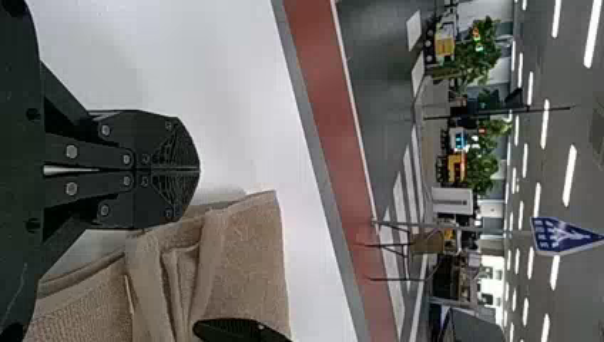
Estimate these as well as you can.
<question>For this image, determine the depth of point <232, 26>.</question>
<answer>Around 0.34m.</answer>
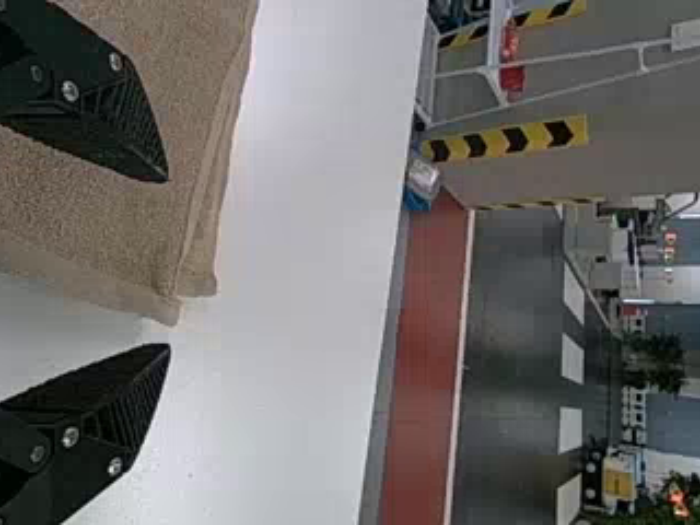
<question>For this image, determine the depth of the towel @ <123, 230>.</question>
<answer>Around 0.24m.</answer>
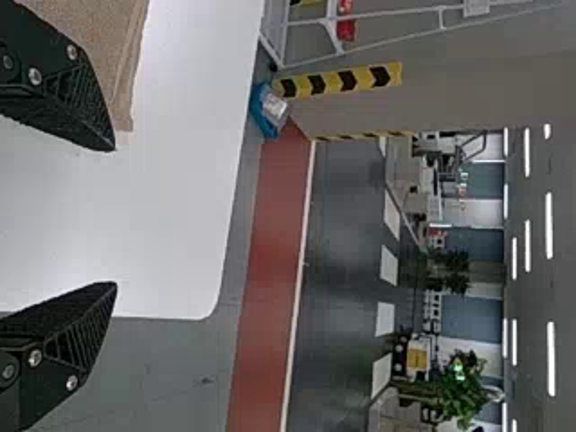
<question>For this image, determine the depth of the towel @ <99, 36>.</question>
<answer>Around 0.32m.</answer>
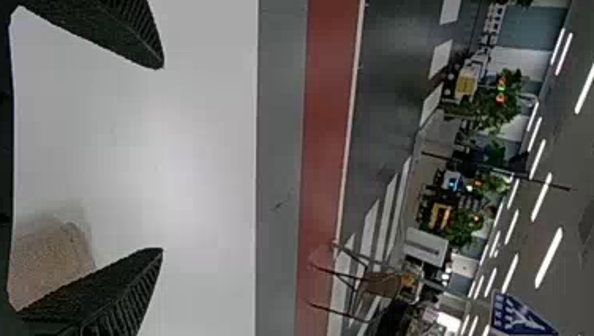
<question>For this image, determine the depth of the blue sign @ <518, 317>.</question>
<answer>Around 2.81m.</answer>
